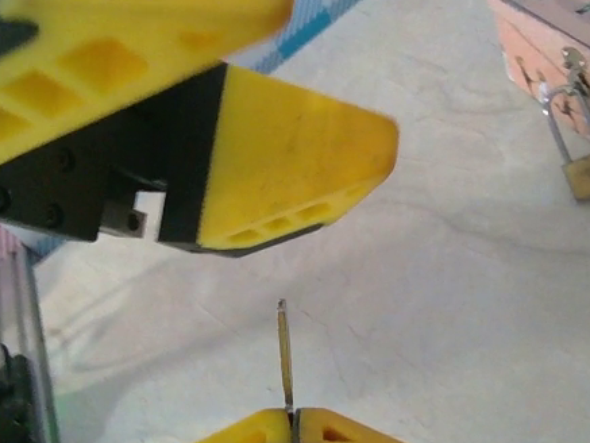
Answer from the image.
(1) The point at (527, 247) vs the point at (258, 234): is the first one nearer the camera?
Solution: No
(2) Which has the larger depth value, the point at (403, 273) or the point at (236, 253)?
Solution: The point at (403, 273)
(3) Estimate the real-world distance between the point at (161, 285) and the point at (258, 234).
Solution: 36.8 centimetres
(4) Compute the norm of the vector from the point at (357, 181) to the point at (527, 247).
Solution: 24.7 centimetres
(5) Depth estimate for the point at (357, 181), please.
Solution: 14.1 centimetres
(6) How far from the point at (403, 273) is the point at (332, 191)?
Solution: 25.0 centimetres
